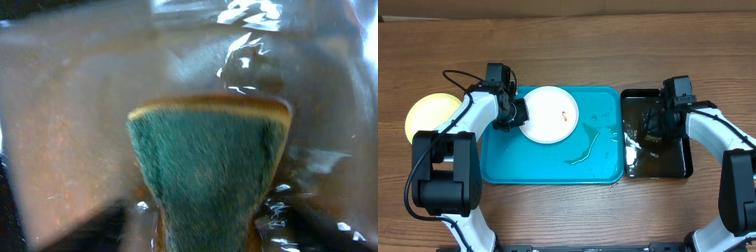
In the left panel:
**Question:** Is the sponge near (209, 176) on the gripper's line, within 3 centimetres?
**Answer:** Yep

